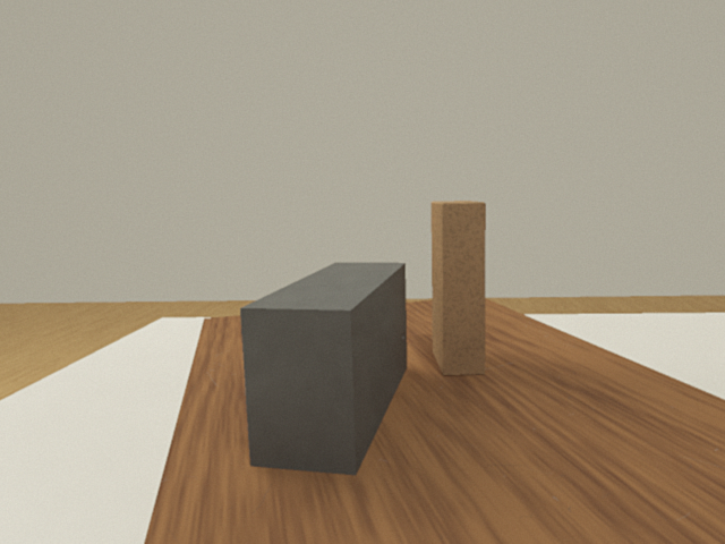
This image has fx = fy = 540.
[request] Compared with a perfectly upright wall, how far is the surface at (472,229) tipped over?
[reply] 0°
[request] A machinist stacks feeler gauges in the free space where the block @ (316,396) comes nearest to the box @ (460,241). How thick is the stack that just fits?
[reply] 0.9 inches
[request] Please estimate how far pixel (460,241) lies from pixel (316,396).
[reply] 6.2 inches
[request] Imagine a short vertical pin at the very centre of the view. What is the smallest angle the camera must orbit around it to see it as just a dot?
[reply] 81°
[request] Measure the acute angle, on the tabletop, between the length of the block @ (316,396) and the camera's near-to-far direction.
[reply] 14°
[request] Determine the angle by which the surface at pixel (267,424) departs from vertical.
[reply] 0°
